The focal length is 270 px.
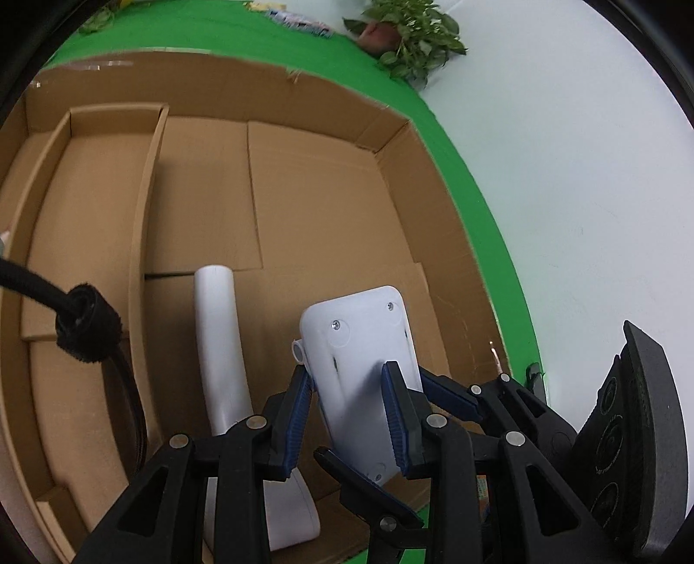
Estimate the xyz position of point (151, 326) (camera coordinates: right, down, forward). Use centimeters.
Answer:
(-11.9, 1.5, 13.1)

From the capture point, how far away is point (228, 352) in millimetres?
125

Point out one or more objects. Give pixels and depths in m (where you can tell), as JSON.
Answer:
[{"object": "black cable", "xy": [65, 317]}, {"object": "large open cardboard box", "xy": [304, 195], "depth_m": 0.228}]

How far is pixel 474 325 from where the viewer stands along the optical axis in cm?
23.5

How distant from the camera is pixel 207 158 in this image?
0.18 m

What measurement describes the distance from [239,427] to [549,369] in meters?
0.69

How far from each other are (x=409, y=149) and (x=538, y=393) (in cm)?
49.4

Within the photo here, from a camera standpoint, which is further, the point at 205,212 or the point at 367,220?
the point at 367,220

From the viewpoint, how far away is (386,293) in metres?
0.14

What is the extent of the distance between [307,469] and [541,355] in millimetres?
616

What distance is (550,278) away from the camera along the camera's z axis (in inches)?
19.10

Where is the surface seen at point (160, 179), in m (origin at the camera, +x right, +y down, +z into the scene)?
(-0.146, -0.096, 0.156)

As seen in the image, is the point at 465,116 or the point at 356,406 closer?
the point at 356,406

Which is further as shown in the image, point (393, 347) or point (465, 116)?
point (465, 116)

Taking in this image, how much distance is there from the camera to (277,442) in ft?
0.24

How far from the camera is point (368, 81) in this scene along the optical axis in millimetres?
468

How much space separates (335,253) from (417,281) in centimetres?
9.9

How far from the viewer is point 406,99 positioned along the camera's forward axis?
561 millimetres
